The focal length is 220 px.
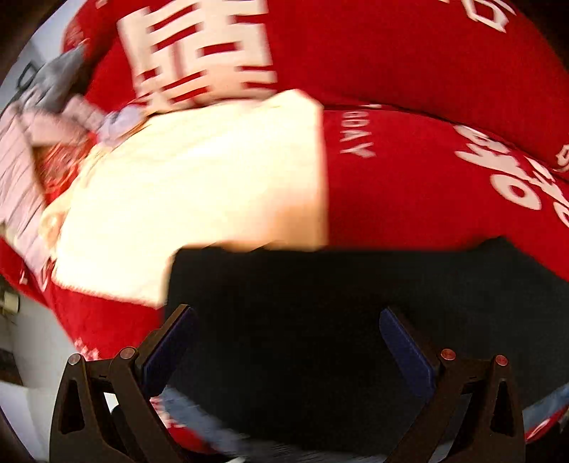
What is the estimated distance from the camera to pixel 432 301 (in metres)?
0.13

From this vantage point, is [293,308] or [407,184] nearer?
[293,308]

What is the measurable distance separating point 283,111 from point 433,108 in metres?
0.25

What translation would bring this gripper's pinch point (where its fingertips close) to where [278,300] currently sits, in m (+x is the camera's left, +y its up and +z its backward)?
(0.005, -0.006, -0.023)

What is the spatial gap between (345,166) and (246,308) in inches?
7.18

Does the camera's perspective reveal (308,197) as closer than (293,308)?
No

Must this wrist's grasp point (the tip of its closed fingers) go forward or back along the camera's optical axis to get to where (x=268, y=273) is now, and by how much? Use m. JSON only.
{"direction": "forward", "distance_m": 0.035}

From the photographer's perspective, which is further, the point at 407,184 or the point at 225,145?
the point at 225,145

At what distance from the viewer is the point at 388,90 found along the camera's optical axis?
0.840 feet

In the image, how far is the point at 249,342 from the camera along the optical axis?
0.14 metres

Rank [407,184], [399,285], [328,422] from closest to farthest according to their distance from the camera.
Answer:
[328,422] < [399,285] < [407,184]

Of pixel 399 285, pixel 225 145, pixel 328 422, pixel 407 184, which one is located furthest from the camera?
pixel 225 145

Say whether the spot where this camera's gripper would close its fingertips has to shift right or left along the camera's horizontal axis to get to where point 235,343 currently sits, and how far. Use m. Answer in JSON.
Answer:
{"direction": "left", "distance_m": 0.036}

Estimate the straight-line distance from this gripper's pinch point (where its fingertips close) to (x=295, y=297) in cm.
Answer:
2.2

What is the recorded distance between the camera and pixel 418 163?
215mm

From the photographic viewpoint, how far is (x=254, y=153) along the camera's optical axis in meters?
0.26

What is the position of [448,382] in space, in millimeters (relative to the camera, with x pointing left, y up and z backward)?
(-53, -46, -46)

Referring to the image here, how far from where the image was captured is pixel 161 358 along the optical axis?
70mm

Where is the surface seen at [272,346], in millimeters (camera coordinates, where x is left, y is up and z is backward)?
(9, -70, -139)

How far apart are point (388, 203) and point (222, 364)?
20.2cm

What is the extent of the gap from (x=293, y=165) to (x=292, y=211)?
0.06 metres

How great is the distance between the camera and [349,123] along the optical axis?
0.925 ft

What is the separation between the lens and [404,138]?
0.24 meters

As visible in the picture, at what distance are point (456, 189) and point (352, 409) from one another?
0.773 feet

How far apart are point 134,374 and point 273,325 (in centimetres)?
10.3

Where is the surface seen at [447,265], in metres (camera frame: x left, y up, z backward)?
(-0.123, -0.017, -0.134)

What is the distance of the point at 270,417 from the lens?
0.377 ft
